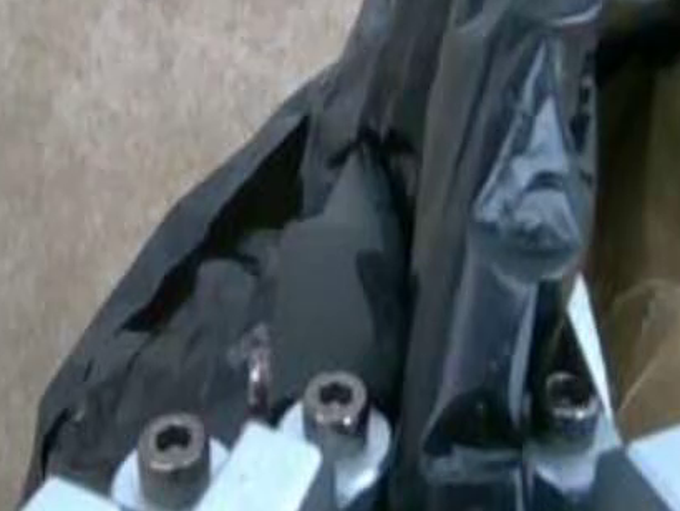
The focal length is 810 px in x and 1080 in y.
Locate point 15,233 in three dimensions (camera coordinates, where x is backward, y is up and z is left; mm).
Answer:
(-593, 13, 238)

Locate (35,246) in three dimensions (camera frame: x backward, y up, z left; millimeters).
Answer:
(-594, 5, 223)

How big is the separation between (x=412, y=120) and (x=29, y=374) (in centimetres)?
49.4

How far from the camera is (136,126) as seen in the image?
66.9 centimetres

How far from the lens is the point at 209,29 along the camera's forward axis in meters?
0.742

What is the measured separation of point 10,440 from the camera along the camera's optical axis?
1.752 feet

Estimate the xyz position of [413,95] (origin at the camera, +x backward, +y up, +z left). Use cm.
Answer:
(-12.0, 1.8, -1.1)

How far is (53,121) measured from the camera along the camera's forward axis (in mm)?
642

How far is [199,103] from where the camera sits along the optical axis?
0.703 meters

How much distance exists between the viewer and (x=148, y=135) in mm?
670

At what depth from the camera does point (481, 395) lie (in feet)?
0.305

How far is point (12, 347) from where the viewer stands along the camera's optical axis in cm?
55.8

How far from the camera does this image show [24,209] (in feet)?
1.974
